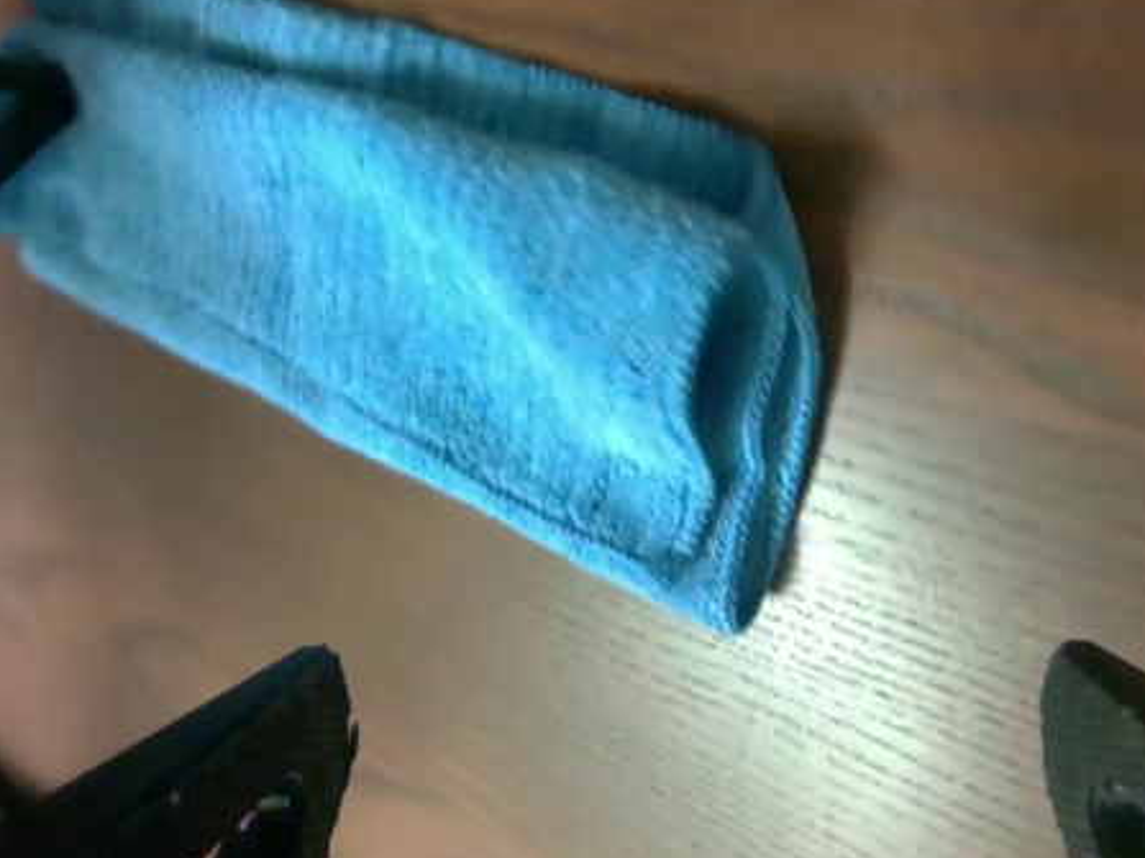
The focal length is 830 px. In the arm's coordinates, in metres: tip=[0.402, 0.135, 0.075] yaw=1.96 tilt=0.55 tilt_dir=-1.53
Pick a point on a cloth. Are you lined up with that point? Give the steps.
Cloth: pixel (444, 242)
Going straight down, the gripper lands at: (904, 485)
Error right in the image ≈ -0.102 m
Error up in the image ≈ 0.046 m
Image right, in the arm's axes = (cos(yaw), sin(yaw)) = (cos(1.96), sin(1.96)) = (-0.379, 0.925)
Image up, in the arm's axes = (-sin(yaw), cos(yaw)) = (-0.925, -0.379)
Move = error right × image right + error up × image up = -0.102 × (-0.379, 0.925) + 0.046 × (-0.925, -0.379) = (-0.004, -0.112) m
Goal = tip + move = (0.402, 0.135) + (-0.004, -0.112) = (0.398, 0.023) m
Distance to move = √((-0.004)² + (-0.112)²) = 0.112 m
Lined up (within 0.02 m)? 0.112 ≥ 0.02, so no
